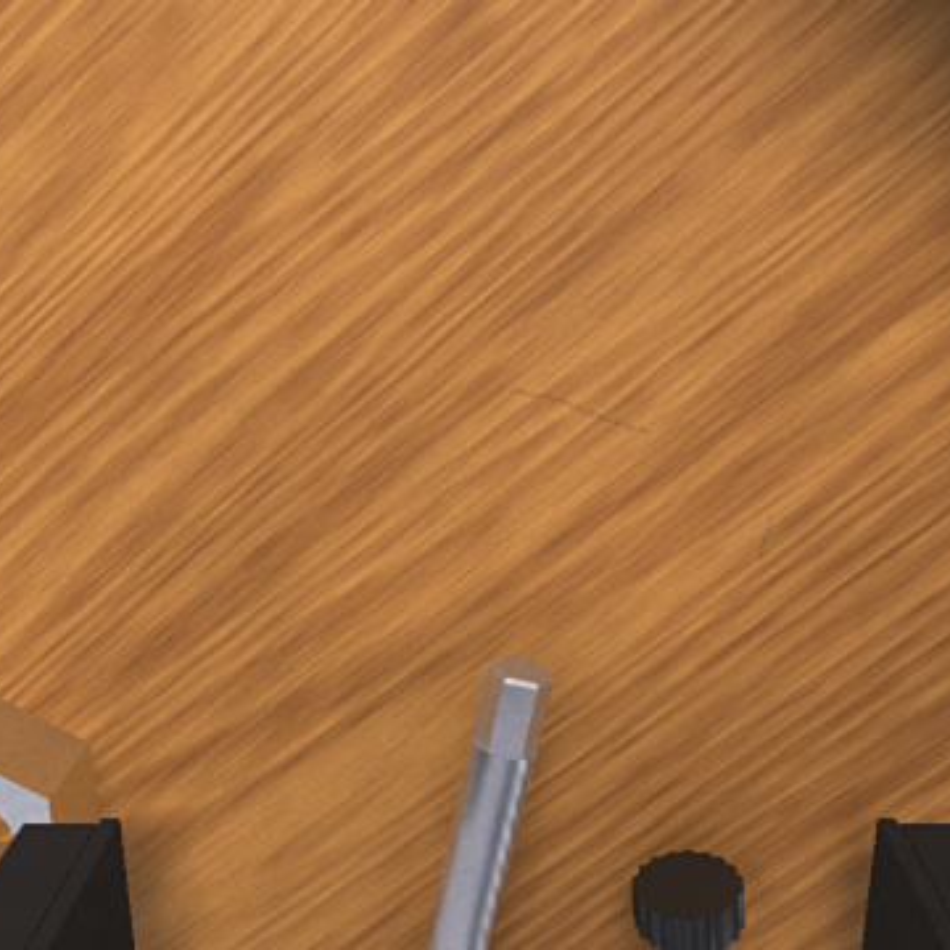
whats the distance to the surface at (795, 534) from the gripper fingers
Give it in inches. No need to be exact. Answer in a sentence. I'd put it at 2 in.
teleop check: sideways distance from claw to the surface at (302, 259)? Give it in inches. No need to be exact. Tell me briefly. Should be 1 in to the left.
